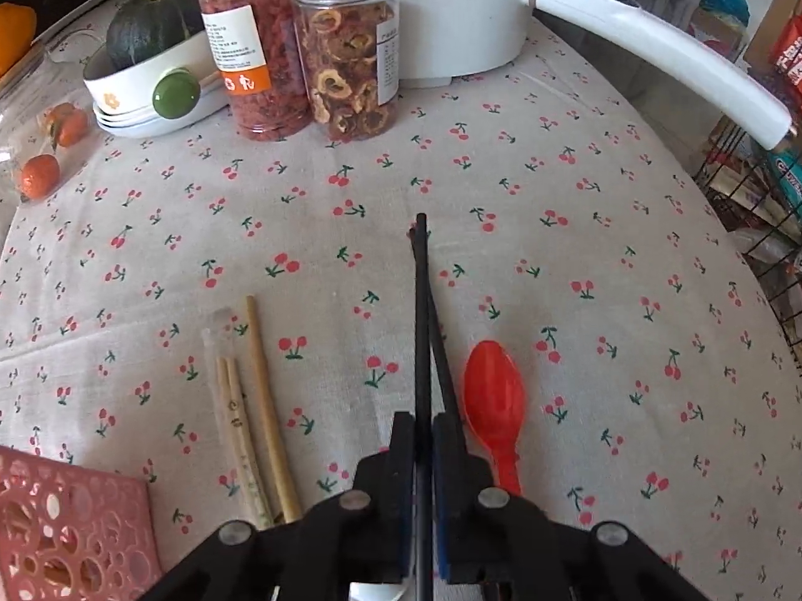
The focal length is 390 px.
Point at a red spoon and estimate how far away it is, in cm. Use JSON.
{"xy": [492, 382], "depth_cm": 16.0}
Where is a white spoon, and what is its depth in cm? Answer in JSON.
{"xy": [374, 599], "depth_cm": 11.9}
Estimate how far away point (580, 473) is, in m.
0.15
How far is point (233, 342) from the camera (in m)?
0.17
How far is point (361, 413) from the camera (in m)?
0.16
